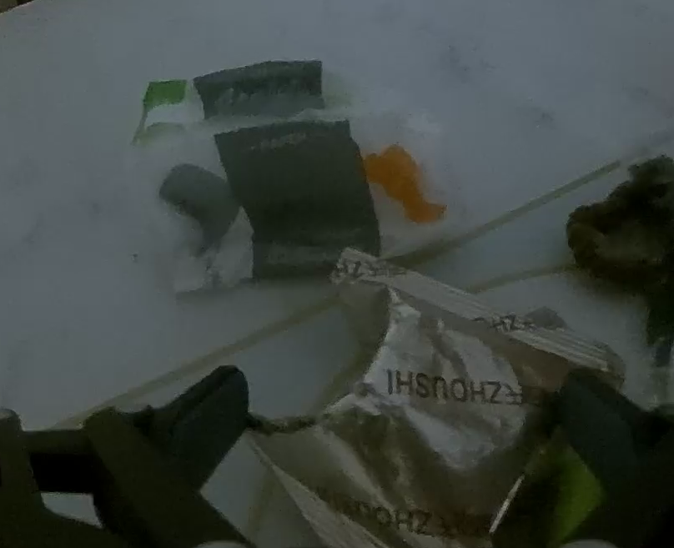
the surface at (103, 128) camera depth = 27.2 cm
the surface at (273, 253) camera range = 21.5 cm
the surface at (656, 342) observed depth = 19.7 cm
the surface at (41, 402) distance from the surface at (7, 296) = 5.0 cm
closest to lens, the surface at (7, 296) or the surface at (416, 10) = the surface at (7, 296)
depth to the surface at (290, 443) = 15.1 cm
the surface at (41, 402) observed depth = 19.2 cm
